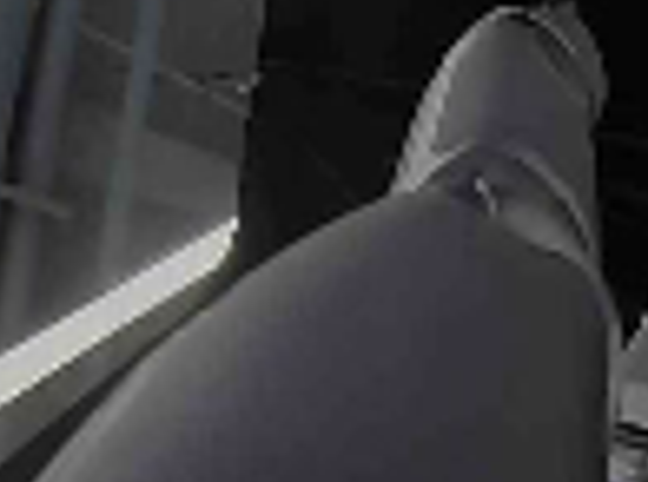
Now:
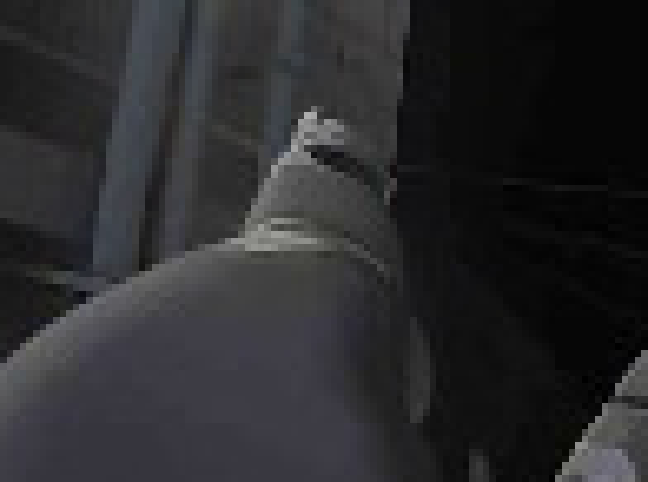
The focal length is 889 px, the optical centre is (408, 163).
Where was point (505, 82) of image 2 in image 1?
out of view
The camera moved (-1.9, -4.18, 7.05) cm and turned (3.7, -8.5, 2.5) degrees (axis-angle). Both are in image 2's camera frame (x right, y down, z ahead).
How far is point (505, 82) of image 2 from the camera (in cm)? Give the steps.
In image 1: out of view, so can't triangulate
Estimated depth ≈ 167.0 cm
